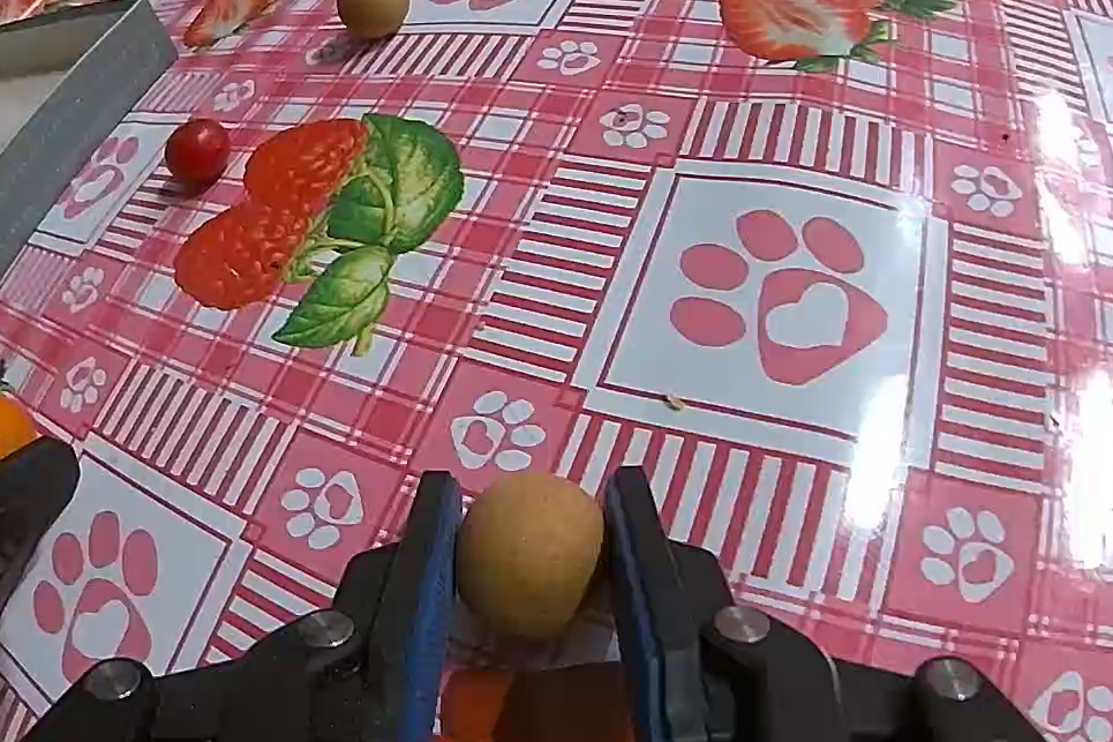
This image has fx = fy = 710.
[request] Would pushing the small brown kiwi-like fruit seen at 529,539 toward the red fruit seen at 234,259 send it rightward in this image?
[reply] No.
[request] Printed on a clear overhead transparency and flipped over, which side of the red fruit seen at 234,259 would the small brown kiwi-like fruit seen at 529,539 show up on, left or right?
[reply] Left.
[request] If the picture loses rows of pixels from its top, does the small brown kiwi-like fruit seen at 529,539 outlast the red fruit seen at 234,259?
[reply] Yes.
